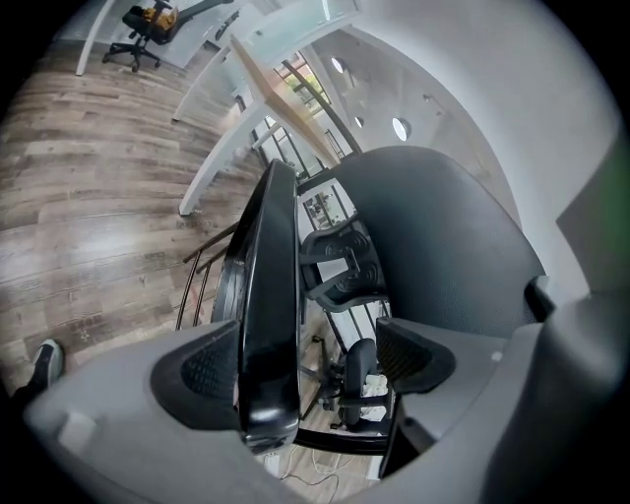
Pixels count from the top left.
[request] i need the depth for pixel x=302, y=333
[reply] ~1.101 metres
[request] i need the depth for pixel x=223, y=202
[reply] ~0.931 metres
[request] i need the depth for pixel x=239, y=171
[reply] ~1.174 metres
